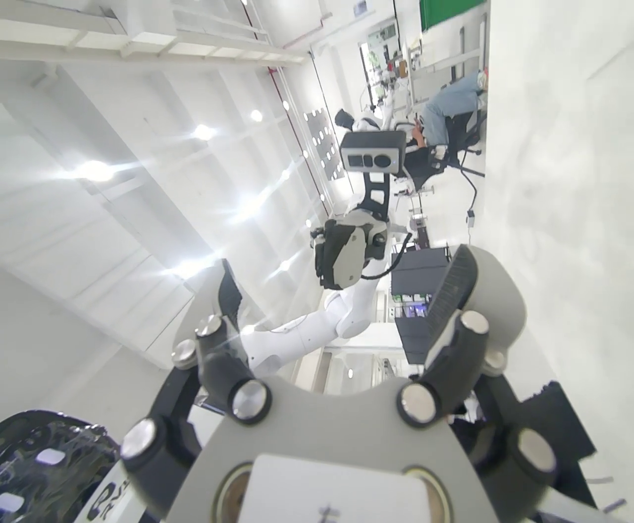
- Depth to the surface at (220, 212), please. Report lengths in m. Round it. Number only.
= 4.8
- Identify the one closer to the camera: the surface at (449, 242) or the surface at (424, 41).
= surface at (424, 41)
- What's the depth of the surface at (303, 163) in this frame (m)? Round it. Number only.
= 7.0
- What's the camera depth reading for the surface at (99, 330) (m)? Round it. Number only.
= 3.4
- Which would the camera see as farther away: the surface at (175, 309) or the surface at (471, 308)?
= surface at (175, 309)
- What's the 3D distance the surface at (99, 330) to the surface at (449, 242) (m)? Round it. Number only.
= 6.2
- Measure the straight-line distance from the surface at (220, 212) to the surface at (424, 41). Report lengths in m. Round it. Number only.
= 4.8
